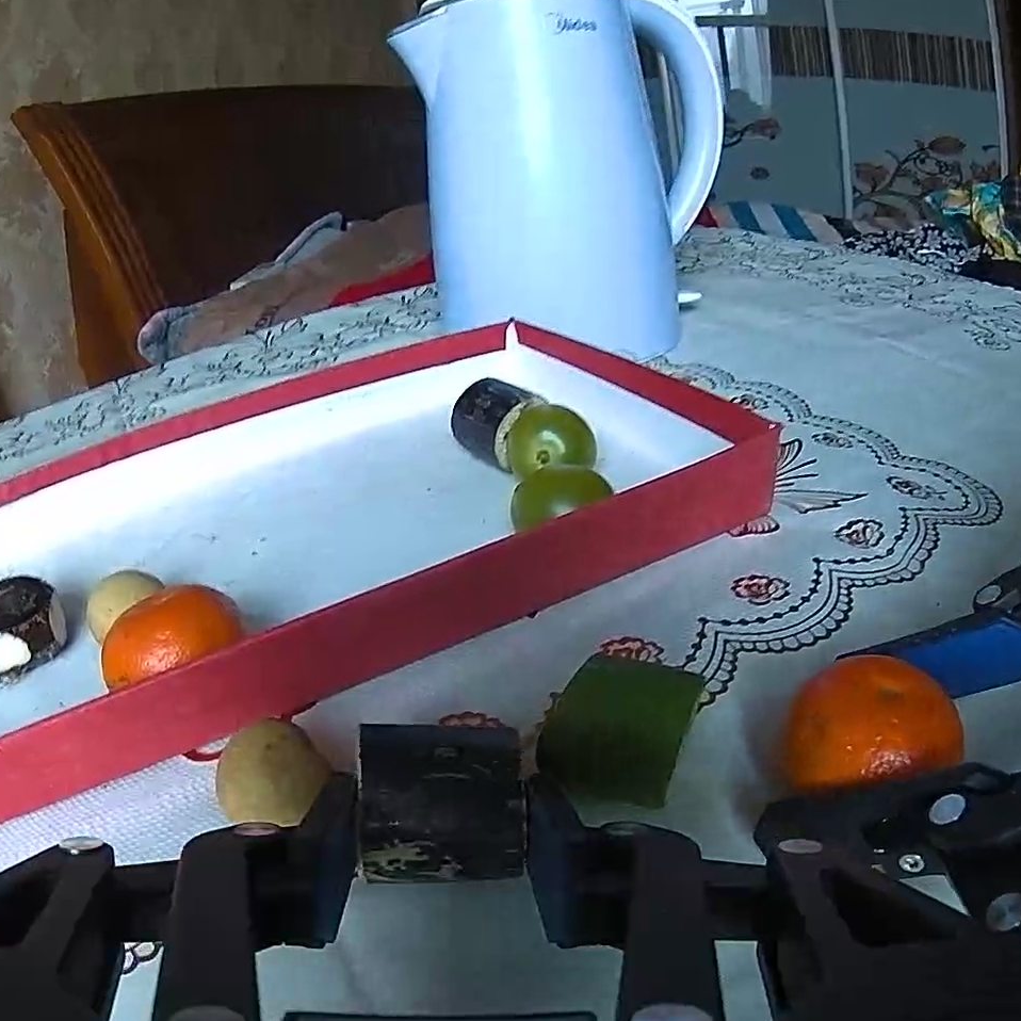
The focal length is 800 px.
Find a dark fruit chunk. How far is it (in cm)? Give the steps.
Position in the image: (443, 798)
Opposite edges: (441, 725), (441, 880)
Size in pixels = 880 - 725 = 155 px
Actual size ≈ 3.0 cm
Depth = focal length × actual size / size in pixels = 800 × 3.0 / 155 = 15.5 cm
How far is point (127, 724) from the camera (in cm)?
19.5
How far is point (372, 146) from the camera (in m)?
1.856
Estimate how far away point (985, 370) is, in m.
0.374
